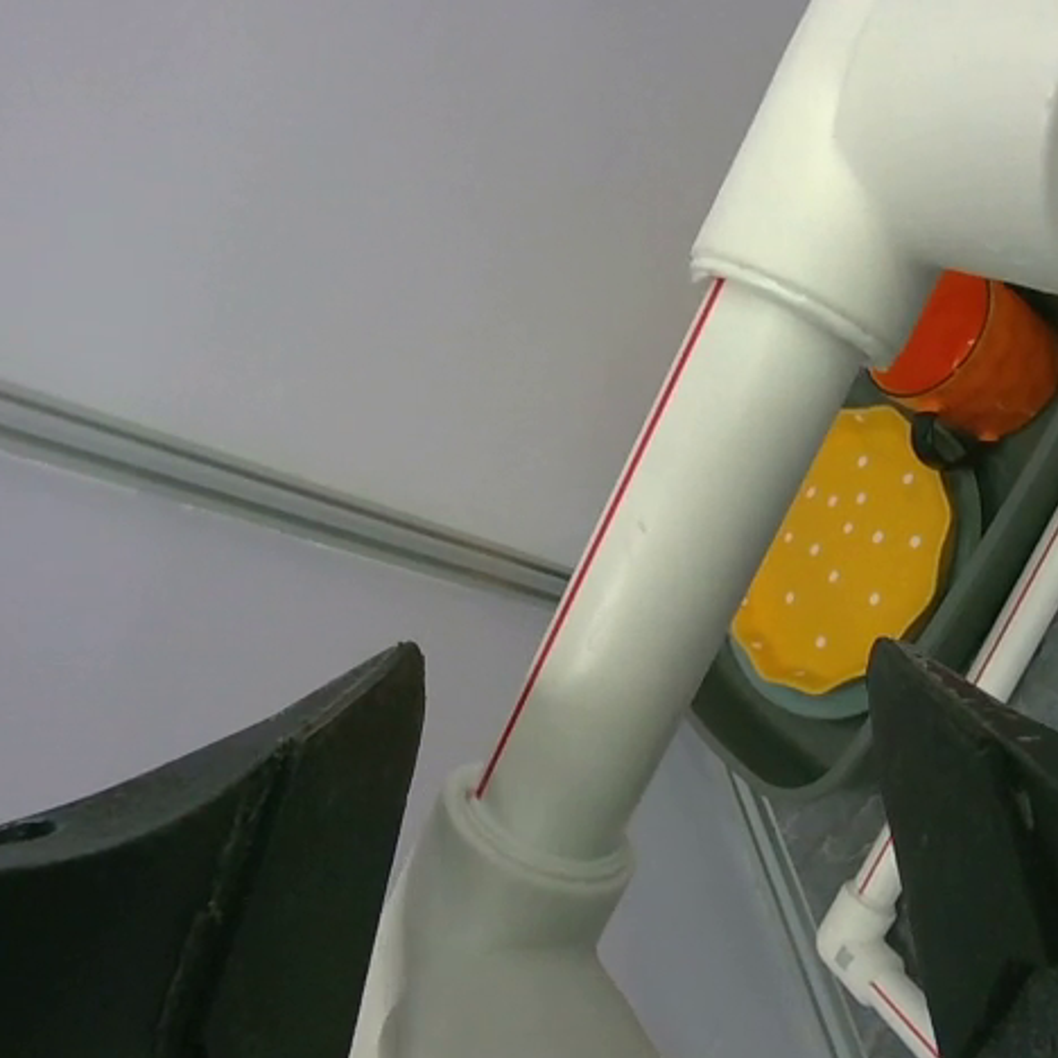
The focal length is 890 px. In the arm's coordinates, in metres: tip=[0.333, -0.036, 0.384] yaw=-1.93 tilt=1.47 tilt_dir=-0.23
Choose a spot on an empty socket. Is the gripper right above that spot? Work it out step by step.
Empty socket: pixel (1052, 136)
Where the gripper would land: (645, 657)
Gap right in the image ≈ 0.090 m
Gap up in the image ≈ 0.024 m
Image right, in the arm's axes = (cos(yaw), sin(yaw)) = (cos(-1.93), sin(-1.93)) = (-0.352, -0.936)
Image up, in the arm's axes = (-sin(yaw), cos(yaw)) = (0.936, -0.352)
Move = gap right × image right + gap up × image up = 0.090 × (-0.352, -0.936) + 0.024 × (0.936, -0.352) = (-0.009, -0.093) m
New position = tip + move = (0.333, -0.036) + (-0.009, -0.093) = (0.324, -0.129) m
Length of the move = √((-0.009)² + (-0.093)²) = 0.093 m
Lined up (within 0.02 m)? 0.093 ≥ 0.02, so no
